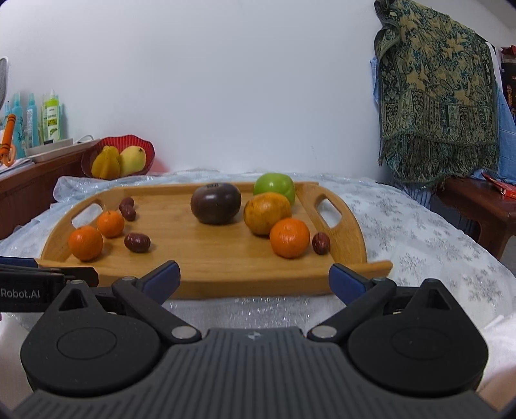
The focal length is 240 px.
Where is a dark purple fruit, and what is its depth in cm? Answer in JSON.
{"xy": [215, 203], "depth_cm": 28.4}
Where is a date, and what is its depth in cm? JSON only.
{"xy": [321, 243], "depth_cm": 23.1}
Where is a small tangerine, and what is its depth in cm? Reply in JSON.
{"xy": [289, 238], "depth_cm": 22.3}
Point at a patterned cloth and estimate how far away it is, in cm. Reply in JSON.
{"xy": [435, 97], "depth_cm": 54.3}
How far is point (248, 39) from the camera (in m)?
0.600
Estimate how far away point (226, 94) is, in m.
0.664
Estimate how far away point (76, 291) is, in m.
0.068
